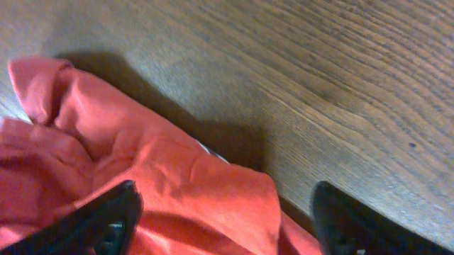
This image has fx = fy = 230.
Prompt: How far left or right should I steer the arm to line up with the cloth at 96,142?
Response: For the cloth at 96,142: 3.3 in left.

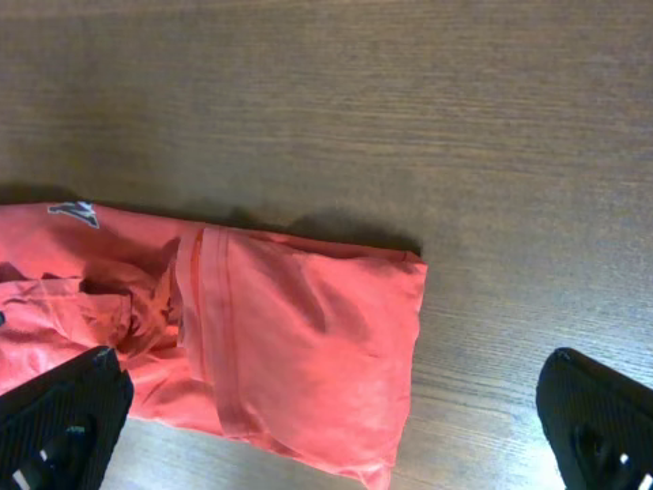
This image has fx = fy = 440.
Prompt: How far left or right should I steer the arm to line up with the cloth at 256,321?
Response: For the cloth at 256,321: 2.2 in left.

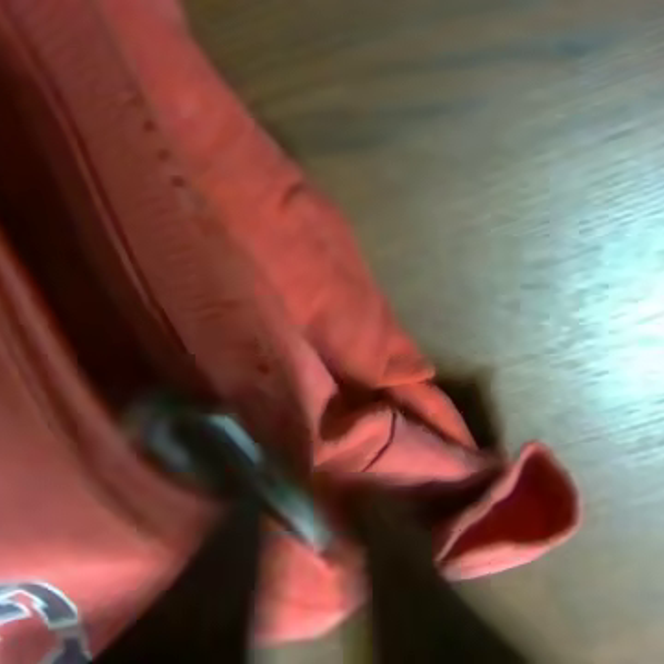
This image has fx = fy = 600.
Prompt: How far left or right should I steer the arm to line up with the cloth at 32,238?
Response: For the cloth at 32,238: 2.8 in left.

